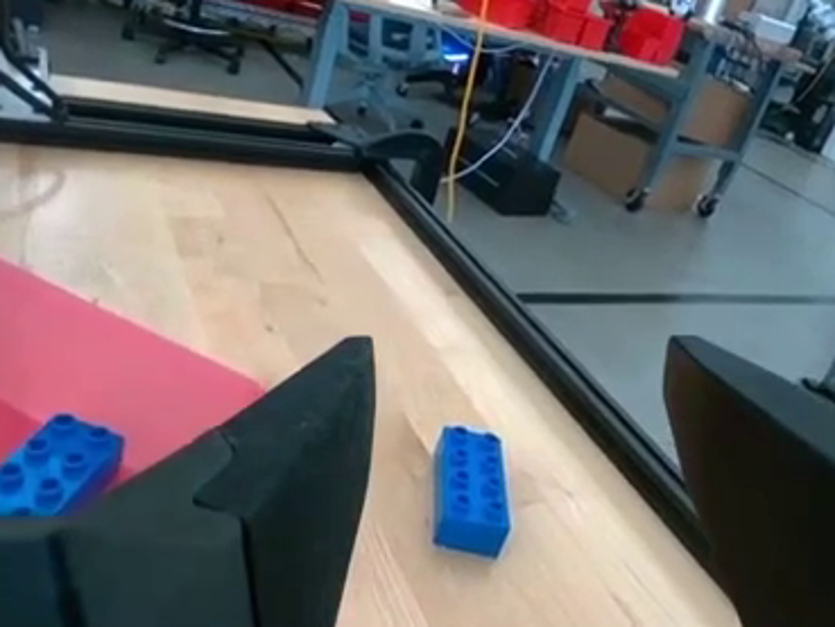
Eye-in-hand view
Query: Any idea how wide the blue block at <474, 503> is, in cm? Tell me briefly.
Result: Best guess: 3.2 cm.
Query: i need the depth for the blue block at <474, 503>
Answer in cm. Tell me briefly.
Result: I'd say 33.9 cm.
Query: Need the blue block at <474, 503>'s length. Answer in cm. Tell me briefly.
Result: Roughly 6.1 cm at its longest.
